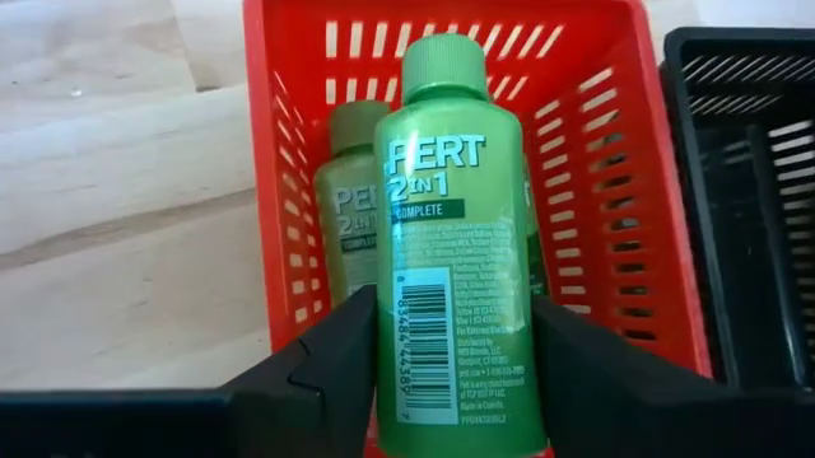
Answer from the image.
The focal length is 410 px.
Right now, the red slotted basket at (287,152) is 5.9 centimeters from the gripper tips.
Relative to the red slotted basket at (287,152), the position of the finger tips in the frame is lower.
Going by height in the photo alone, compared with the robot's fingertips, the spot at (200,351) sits lower.
